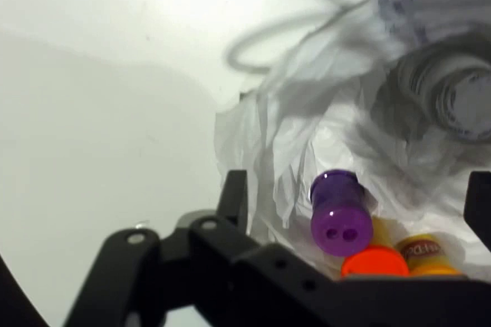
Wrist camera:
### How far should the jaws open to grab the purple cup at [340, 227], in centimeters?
About 4.2 centimeters.

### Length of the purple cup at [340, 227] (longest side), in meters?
About 0.071 meters.

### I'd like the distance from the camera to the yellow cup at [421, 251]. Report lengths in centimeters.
About 33.7 centimeters.

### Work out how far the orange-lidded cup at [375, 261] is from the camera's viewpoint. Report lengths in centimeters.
About 30.7 centimeters.

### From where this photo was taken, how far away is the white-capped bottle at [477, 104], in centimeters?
About 22.8 centimeters.

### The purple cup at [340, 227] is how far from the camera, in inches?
About 11.6 inches.

